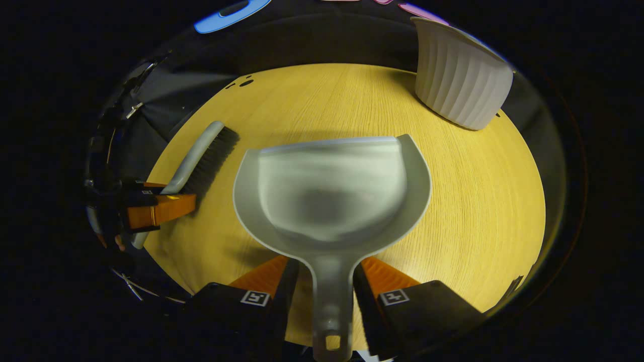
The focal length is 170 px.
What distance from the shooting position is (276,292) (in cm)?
7.1

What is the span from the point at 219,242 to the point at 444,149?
0.346 m

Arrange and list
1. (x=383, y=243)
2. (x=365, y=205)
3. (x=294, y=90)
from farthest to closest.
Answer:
(x=294, y=90), (x=365, y=205), (x=383, y=243)

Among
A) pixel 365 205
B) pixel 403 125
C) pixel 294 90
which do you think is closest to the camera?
pixel 365 205

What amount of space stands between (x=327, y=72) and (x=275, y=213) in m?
0.449

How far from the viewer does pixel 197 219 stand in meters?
0.184

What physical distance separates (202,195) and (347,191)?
0.726ft

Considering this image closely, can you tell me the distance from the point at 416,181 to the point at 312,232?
119mm

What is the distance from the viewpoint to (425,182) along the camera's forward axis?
0.129 m

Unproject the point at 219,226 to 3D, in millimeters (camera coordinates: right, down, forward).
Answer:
(-138, 63, 175)

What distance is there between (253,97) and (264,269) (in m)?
0.434

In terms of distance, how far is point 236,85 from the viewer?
451mm

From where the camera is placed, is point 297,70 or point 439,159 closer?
point 439,159

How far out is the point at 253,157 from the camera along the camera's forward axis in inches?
7.01

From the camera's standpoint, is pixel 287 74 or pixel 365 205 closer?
pixel 365 205

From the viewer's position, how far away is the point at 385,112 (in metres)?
0.233

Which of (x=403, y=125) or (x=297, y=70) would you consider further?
(x=297, y=70)

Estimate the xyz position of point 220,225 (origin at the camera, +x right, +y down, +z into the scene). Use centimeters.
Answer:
(-13.6, 6.2, 17.5)

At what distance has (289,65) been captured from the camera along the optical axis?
44.8cm

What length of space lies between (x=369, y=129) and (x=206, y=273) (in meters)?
0.331

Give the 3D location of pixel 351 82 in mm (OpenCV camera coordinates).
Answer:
(68, -274, 303)

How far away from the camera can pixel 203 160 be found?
0.204 meters

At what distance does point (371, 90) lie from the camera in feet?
0.907
